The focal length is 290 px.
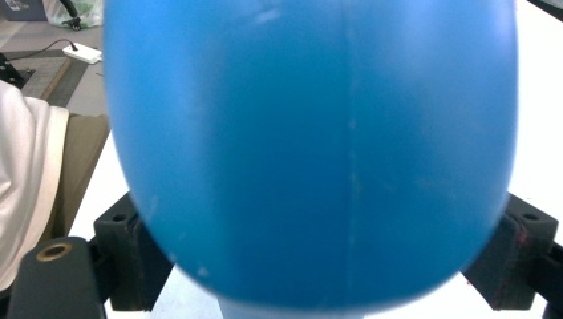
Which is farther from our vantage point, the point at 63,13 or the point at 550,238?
the point at 63,13

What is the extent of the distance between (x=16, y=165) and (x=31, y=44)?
159.7 cm

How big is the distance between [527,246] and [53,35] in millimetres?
1983

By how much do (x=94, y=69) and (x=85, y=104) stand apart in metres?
0.266

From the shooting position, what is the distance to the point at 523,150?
0.233 m

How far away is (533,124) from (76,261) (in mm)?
334

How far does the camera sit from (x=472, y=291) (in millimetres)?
162

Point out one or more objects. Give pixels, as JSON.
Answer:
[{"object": "bottle", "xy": [312, 145]}]

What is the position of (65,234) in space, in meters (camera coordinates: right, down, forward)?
(-0.235, 0.083, 0.313)

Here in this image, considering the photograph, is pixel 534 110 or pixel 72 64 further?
pixel 72 64

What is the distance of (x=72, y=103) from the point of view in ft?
4.013

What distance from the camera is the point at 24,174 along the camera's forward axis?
27.8 centimetres

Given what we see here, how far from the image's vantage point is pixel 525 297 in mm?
71

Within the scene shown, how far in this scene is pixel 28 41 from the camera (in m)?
1.420

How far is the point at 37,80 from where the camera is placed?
1.242 metres

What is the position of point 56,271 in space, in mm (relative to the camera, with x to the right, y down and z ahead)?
(-44, 22, 57)

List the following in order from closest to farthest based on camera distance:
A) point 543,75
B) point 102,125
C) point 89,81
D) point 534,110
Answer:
point 534,110 → point 543,75 → point 102,125 → point 89,81

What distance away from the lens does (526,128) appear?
25.1 cm
